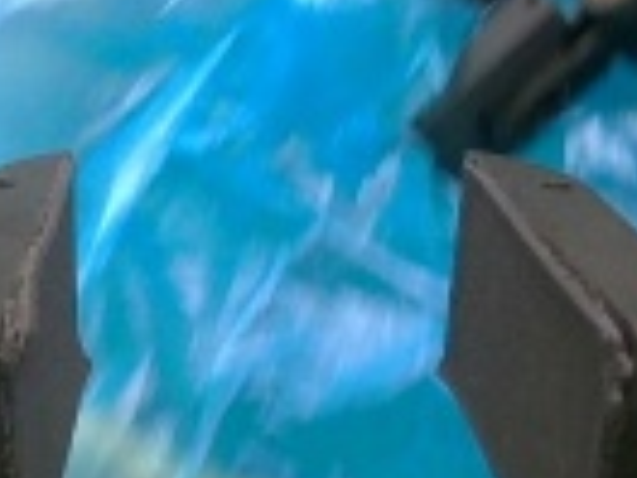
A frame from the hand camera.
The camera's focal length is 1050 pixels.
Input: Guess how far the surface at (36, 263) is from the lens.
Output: about 87 millimetres
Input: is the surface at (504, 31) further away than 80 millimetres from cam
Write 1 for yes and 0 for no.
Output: 1
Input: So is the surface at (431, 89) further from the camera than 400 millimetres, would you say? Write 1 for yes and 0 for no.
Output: 0
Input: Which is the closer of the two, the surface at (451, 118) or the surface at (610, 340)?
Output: the surface at (610, 340)
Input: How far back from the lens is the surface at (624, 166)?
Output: about 186 millimetres
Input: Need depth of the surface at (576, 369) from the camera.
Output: about 85 millimetres
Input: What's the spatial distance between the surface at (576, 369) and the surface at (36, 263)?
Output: about 45 millimetres
